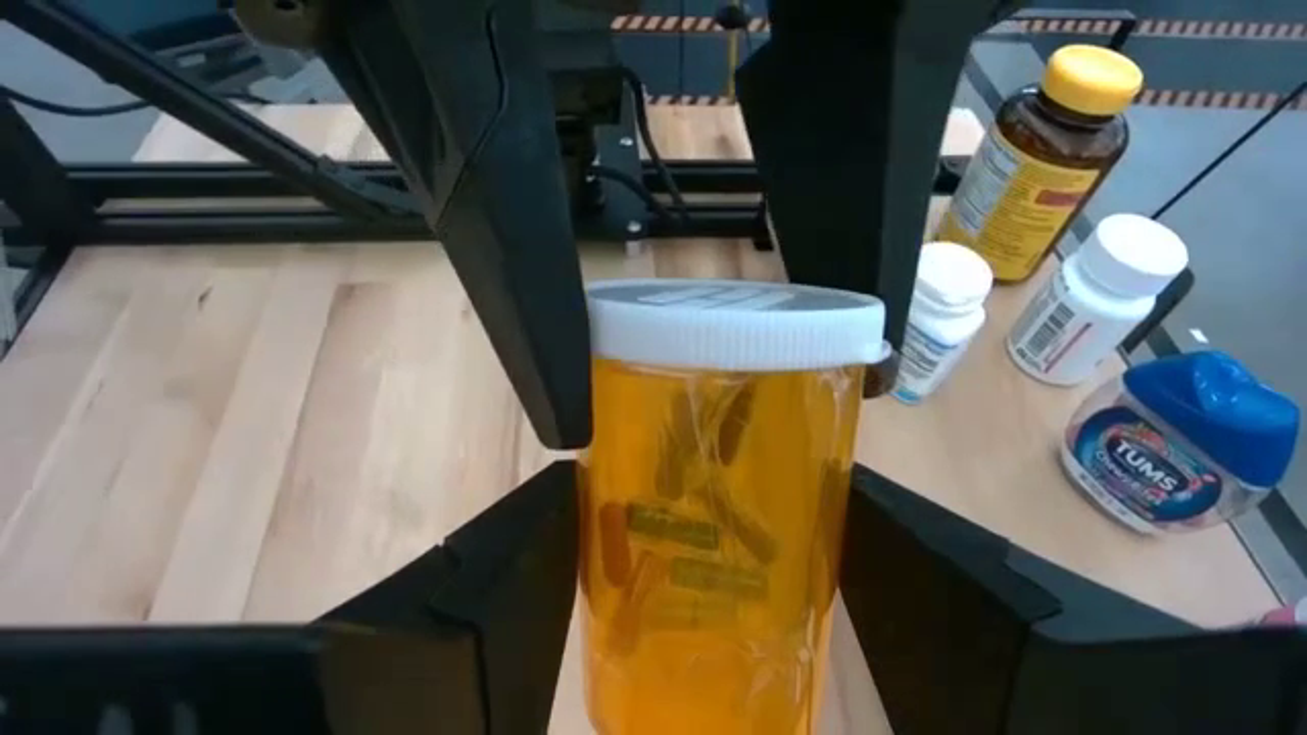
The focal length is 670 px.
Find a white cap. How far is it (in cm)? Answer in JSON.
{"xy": [668, 323], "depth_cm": 7.9}
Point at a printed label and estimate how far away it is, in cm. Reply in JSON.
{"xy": [1018, 194], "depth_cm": 39.3}
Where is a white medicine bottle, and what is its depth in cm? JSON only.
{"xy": [954, 276], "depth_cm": 33.3}
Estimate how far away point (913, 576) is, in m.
0.08
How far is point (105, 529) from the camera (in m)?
0.36
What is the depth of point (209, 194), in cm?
51.9
